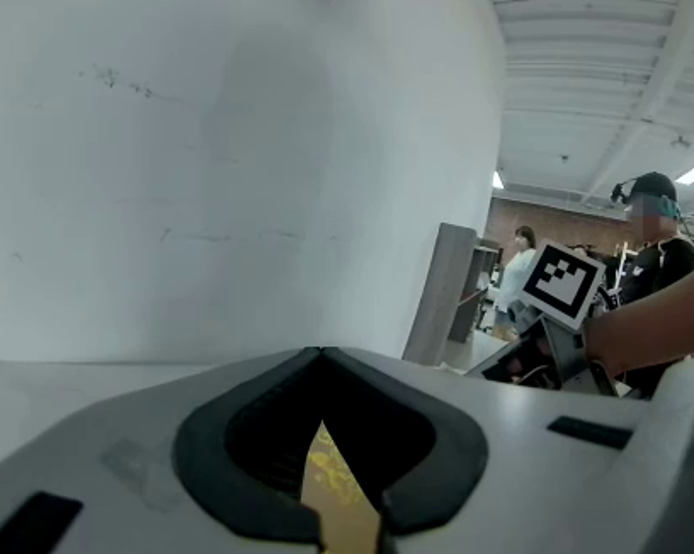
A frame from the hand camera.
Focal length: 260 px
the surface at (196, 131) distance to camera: 228 mm
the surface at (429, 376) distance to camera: 87 mm
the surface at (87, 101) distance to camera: 131 mm
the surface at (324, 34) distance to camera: 293 mm
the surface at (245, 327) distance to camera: 384 mm
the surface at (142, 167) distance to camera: 199 mm
